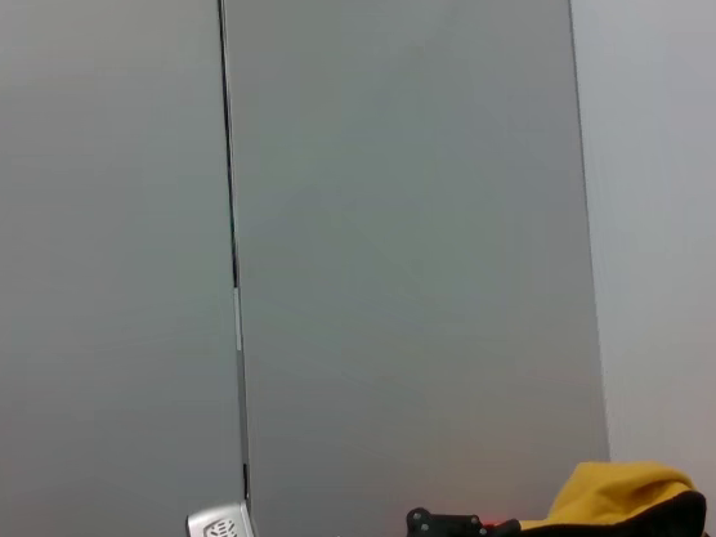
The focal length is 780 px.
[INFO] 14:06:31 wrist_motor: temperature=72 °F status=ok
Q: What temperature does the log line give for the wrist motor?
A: 72 °F
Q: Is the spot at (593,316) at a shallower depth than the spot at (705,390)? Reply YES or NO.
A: NO.
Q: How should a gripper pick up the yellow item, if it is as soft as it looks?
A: It should pinch a fold of it gently and lift slowly so that it doesn't snag or slip.
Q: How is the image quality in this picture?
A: The lighting is dull and fairly even, and the picture looks a little soft, with little detail on the large flat surfaces.
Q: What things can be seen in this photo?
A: Large grey panels, a paler surface on the right, a silver piece with a patterned grille, a black part with screws, and some yellow and black material.
